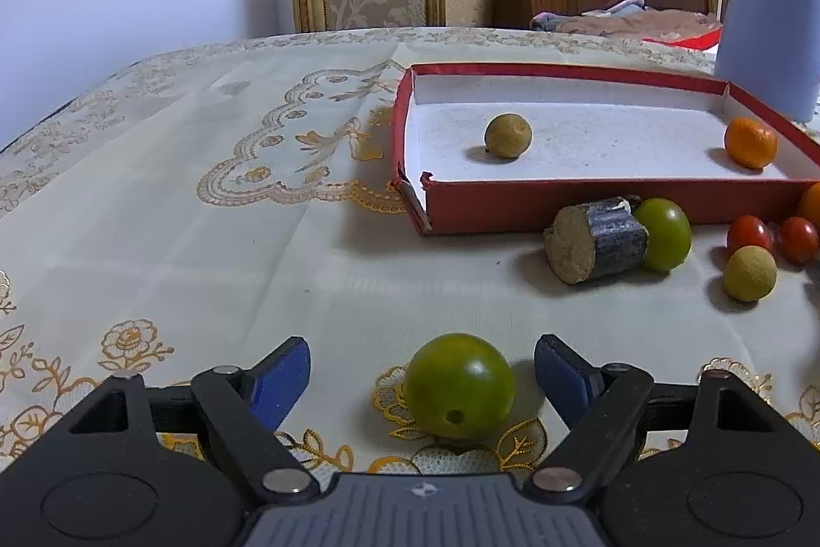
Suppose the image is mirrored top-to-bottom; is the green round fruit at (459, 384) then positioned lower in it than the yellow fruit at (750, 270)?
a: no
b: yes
a
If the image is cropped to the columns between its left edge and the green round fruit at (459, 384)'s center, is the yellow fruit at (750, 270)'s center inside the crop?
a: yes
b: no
b
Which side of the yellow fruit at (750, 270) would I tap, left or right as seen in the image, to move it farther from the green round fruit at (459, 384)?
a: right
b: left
b
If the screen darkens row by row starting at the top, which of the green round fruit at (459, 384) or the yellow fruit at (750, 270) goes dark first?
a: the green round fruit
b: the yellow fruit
b
